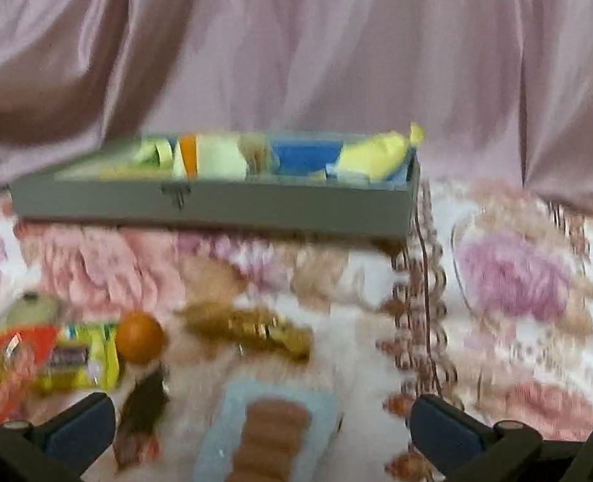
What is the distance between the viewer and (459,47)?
22.46 inches

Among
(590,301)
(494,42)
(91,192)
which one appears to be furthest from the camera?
(494,42)

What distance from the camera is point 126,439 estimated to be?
0.757ft

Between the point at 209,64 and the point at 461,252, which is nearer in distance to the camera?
the point at 461,252

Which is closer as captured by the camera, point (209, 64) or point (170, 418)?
point (170, 418)

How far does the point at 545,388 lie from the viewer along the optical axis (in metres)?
0.252

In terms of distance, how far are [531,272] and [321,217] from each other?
0.153 m

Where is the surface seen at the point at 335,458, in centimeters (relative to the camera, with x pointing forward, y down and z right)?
(23.0, 11.6, 2.3)

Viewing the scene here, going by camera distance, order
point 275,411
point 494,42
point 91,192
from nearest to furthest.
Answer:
point 275,411
point 91,192
point 494,42

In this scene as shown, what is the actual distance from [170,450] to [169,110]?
1.700 feet

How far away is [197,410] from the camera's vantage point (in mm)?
261

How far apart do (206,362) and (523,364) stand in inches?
8.68

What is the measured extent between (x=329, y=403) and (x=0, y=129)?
515 mm

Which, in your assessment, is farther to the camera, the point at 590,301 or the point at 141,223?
the point at 141,223

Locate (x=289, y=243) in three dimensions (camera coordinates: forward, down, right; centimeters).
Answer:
(33.4, 0.2, -0.5)

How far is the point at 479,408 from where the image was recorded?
0.828ft

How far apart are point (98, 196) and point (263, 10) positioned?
0.391 meters

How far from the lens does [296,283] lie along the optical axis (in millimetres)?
335

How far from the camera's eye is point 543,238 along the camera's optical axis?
12.84 inches

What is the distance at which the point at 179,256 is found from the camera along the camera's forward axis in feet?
1.146

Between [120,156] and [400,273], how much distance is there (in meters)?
0.380

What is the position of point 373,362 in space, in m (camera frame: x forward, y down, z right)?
(0.294, 0.079, 0.051)

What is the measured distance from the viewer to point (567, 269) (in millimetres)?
293
